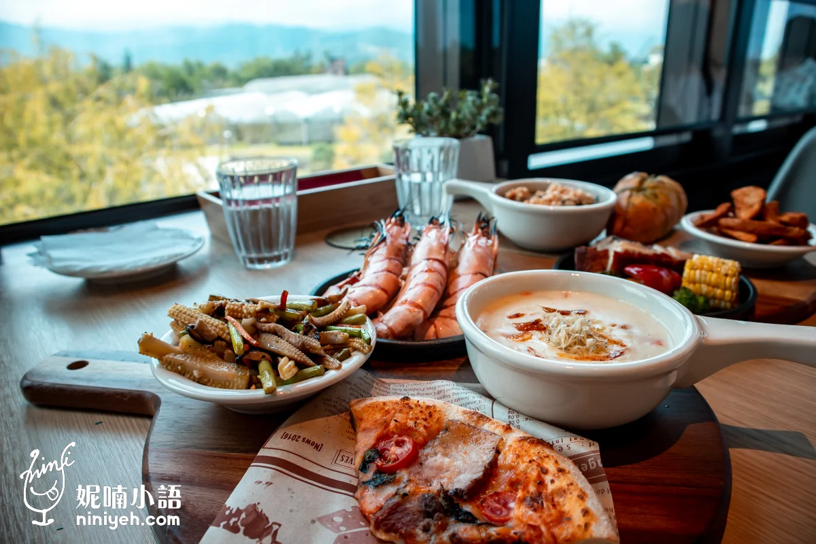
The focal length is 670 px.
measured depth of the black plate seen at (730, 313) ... 53.1 centimetres
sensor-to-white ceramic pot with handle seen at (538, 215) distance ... 67.9 centimetres
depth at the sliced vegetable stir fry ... 43.4 centimetres
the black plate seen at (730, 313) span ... 17.0 centimetres
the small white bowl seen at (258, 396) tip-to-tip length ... 12.1 centimetres
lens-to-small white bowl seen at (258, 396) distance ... 39.8 centimetres
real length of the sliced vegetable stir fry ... 14.8 centimetres
